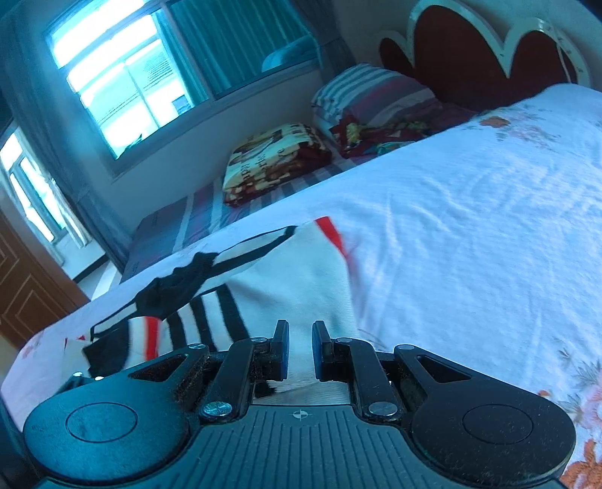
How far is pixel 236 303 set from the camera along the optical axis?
30.4 centimetres

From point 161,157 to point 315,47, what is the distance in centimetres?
123.1

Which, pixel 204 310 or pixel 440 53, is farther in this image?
pixel 440 53

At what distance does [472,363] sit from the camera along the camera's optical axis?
174mm

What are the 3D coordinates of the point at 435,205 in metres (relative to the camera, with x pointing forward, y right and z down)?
(0.306, 0.160, -0.068)

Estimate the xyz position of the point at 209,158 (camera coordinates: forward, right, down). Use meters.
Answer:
(1.601, -0.579, -0.646)

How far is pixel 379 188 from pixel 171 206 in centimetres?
156.7

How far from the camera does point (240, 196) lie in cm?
115.4

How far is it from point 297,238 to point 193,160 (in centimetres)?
154.6

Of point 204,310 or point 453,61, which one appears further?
point 453,61

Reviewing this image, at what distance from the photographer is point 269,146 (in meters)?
1.219

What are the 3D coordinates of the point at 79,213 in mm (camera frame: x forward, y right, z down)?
(1367, -1434, -315)

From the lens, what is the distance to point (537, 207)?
23.6 centimetres

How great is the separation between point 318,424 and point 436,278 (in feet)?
0.718

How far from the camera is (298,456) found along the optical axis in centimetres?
4.4

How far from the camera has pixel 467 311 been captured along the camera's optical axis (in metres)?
0.202

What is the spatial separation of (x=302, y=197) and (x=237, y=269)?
0.164 metres

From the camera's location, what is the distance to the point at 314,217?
38.2cm

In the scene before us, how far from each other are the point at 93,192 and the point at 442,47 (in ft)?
7.111

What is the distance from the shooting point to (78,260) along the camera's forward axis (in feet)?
9.148

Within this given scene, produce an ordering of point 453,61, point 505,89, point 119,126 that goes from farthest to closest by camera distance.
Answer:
point 119,126 → point 453,61 → point 505,89

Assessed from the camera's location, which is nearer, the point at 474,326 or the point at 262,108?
the point at 474,326

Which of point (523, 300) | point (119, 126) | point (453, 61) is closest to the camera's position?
point (523, 300)
